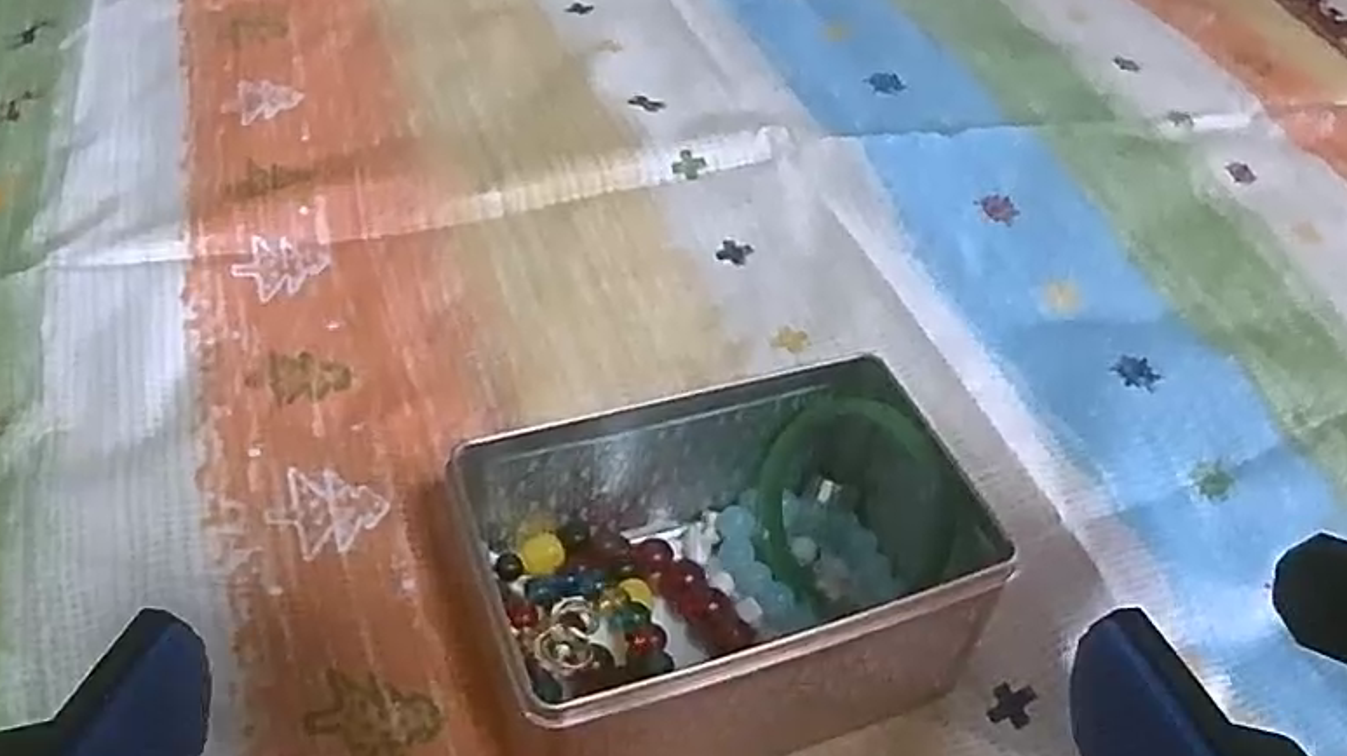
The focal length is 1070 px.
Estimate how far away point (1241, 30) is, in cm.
69.6
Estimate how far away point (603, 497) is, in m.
0.333
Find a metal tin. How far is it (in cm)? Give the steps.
Pixel: (682, 455)
Endpoints: (694, 394), (787, 753)
Size in the image = √((787 − 694)² + (753 − 394)²) = 371 px
Physical size ≈ 11.0 cm
Distance from the camera = focal length × physical size / size in the image = 1070 × 11.0 / 371 = 31.7 cm
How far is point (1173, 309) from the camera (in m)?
0.460
